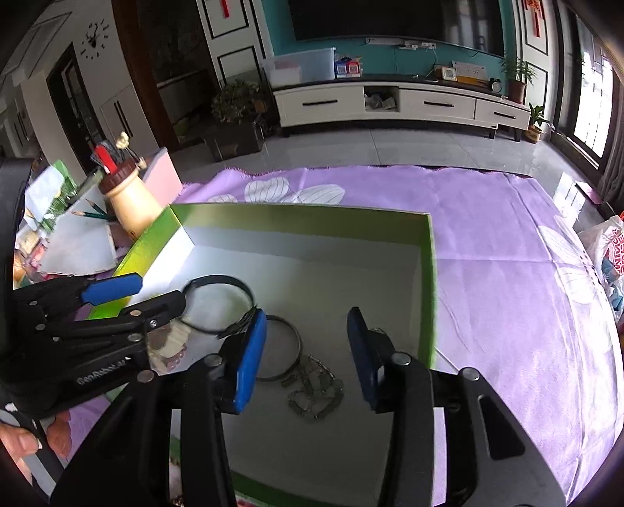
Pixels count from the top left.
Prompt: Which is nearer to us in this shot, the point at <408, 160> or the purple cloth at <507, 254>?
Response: I'd say the purple cloth at <507, 254>.

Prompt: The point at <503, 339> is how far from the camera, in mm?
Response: Depth: 152 mm.

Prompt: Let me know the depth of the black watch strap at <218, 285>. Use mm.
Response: Estimated at 246 mm.

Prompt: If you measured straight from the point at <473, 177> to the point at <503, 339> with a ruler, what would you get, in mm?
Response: 273 mm

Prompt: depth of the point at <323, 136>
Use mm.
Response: Estimated at 1545 mm.

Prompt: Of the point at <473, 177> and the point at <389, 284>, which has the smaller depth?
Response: It's the point at <389, 284>.

